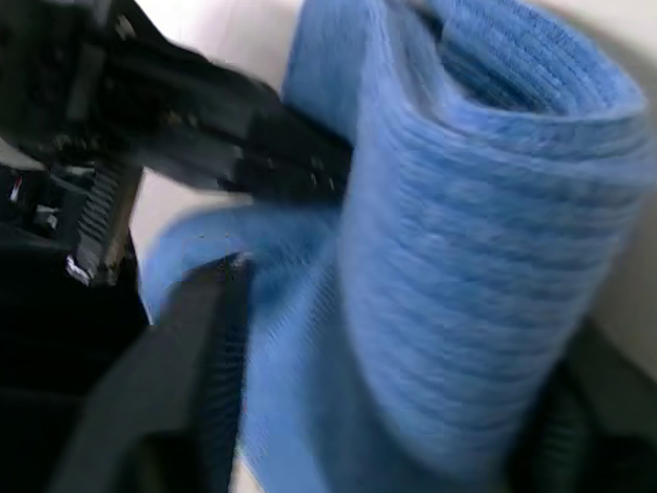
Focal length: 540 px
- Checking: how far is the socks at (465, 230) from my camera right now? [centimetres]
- 5.6 centimetres
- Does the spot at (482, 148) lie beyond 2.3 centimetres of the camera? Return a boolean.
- true
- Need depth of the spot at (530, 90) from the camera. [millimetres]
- 73 millimetres
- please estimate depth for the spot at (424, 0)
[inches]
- 3.6 inches
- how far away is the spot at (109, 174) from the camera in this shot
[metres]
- 0.158 metres
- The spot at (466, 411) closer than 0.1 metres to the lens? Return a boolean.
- true
